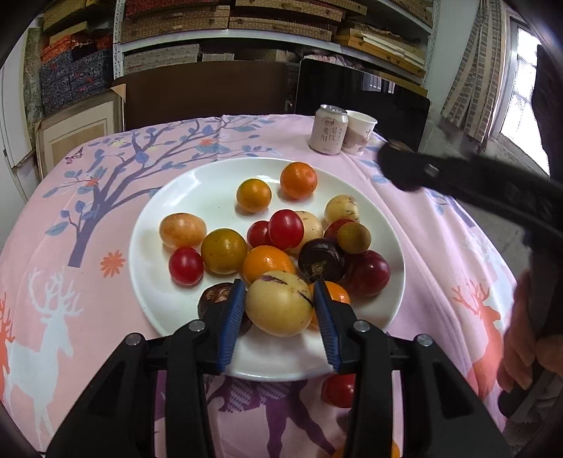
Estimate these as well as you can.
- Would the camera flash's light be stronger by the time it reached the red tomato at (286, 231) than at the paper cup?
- yes
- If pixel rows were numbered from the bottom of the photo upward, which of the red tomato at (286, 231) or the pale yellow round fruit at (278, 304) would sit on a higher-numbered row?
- the red tomato
